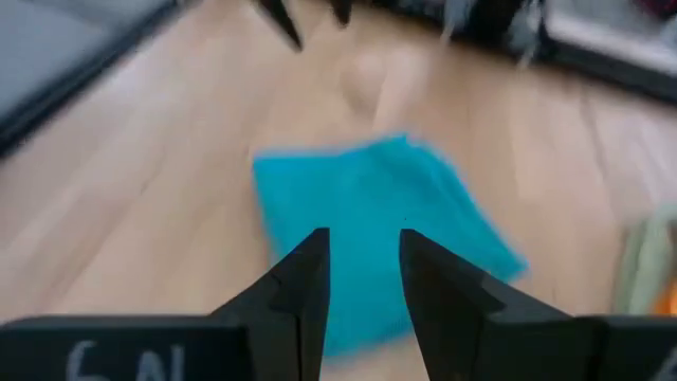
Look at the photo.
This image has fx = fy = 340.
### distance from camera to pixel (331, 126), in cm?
30.1

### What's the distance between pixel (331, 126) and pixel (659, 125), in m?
0.399

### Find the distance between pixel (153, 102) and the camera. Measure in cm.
27.9

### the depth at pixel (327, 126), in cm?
30.0

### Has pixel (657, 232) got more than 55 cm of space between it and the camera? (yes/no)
no

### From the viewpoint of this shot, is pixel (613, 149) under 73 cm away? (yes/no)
yes

